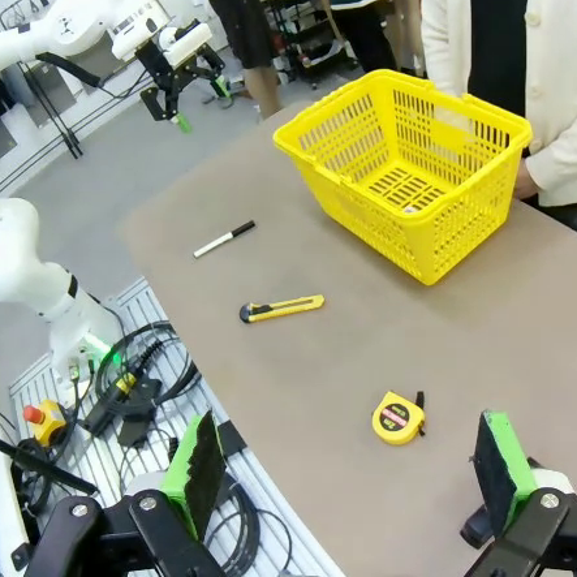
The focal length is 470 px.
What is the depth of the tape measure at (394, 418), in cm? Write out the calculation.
True size ≈ 6.6 cm
Edge pixels: (373, 418), (425, 418)
Size in pixels = 425 − 373 = 52 px
Distance = focal length × true size / size in pixels = 470 × 6.6 / 52 = 59.7 cm
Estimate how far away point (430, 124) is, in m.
0.779
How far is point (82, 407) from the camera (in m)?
0.889
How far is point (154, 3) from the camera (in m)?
0.592
